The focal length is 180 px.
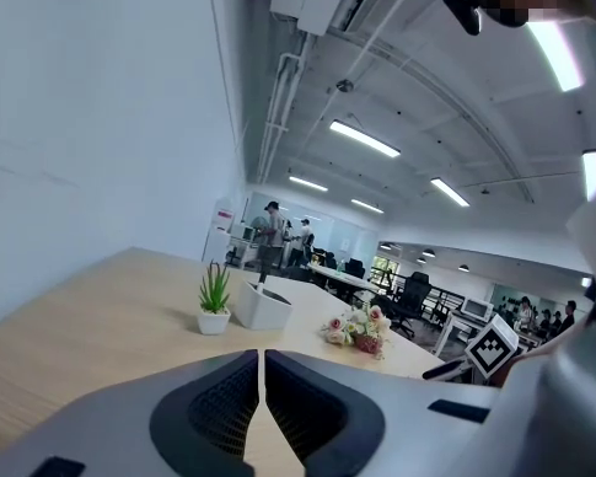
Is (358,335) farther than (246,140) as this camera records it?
No

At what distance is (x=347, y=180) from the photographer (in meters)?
5.376

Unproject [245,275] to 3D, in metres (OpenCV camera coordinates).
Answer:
(-0.238, 0.170, 0.806)

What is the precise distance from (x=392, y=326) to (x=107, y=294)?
401.5 centimetres

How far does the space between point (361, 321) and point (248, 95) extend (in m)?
3.246

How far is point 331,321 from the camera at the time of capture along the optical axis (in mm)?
442

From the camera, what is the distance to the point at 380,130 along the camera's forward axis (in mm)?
3622

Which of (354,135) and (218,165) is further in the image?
(354,135)

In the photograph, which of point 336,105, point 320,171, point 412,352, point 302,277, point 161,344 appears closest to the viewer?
point 161,344

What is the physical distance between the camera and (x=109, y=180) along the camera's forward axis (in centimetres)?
45.5

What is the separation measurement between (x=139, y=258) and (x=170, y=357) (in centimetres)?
53.5

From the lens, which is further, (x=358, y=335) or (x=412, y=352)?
(x=412, y=352)

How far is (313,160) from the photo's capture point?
17.436 ft

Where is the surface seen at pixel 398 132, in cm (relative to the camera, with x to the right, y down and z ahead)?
(208.4, -214.8, 344.8)

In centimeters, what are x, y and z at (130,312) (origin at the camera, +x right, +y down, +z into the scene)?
(-29.9, 13.2, 23.5)

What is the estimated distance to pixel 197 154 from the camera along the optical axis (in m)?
1.277

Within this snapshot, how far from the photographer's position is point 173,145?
879 mm

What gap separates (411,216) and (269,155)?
4299 millimetres

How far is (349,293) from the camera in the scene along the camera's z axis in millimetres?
2674

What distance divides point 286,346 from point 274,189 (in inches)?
196.66

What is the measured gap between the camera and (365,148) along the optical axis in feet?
14.364

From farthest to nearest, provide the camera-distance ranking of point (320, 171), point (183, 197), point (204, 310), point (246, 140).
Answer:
point (320, 171)
point (246, 140)
point (183, 197)
point (204, 310)

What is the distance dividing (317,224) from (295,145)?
2.298 meters
